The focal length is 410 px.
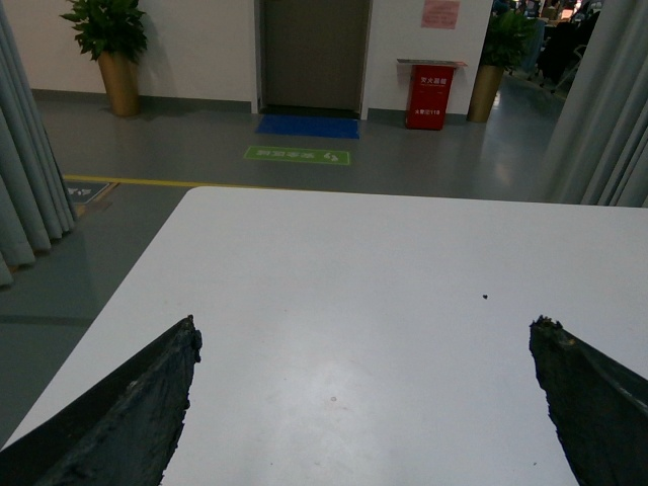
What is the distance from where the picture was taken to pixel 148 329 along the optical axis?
0.412 m

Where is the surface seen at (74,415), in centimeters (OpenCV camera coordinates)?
(-4.1, 2.8, 6.6)

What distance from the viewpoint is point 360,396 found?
0.348 metres

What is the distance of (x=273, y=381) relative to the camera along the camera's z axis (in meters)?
0.358

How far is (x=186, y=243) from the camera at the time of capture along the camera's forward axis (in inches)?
22.24

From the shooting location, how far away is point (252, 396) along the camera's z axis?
1.124ft

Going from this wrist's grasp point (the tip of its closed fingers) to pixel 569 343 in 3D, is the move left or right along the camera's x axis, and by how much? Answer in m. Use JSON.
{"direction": "right", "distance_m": 0.044}

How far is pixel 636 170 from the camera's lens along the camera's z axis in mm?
1236

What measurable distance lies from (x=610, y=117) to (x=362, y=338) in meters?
1.344

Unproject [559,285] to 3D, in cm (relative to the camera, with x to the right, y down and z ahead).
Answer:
(30.5, 4.7, 52.0)

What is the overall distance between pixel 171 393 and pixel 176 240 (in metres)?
0.520

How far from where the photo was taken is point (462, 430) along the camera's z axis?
322 mm

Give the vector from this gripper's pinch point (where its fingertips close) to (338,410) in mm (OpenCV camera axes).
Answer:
(3, 112, 232)

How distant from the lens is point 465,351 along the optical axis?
40.2cm

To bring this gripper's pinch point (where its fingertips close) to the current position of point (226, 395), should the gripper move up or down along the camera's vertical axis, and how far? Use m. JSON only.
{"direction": "down", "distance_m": 0.103}

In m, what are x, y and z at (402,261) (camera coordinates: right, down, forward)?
(0.106, 0.017, 0.548)

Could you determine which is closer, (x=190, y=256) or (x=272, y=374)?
(x=272, y=374)

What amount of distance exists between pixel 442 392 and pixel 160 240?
0.422 meters

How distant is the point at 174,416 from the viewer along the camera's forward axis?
0.087 m

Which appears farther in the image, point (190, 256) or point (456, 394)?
point (190, 256)

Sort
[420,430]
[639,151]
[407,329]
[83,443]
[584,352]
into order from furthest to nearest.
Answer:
[639,151]
[407,329]
[420,430]
[584,352]
[83,443]

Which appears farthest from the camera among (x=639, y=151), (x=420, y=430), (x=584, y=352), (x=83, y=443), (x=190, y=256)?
(x=639, y=151)

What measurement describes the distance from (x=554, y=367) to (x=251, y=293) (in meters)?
0.410

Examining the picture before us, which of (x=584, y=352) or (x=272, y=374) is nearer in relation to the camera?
(x=584, y=352)

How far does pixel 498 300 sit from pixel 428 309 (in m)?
0.094

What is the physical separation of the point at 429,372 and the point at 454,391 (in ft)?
0.092

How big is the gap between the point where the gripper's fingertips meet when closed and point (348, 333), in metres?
0.324
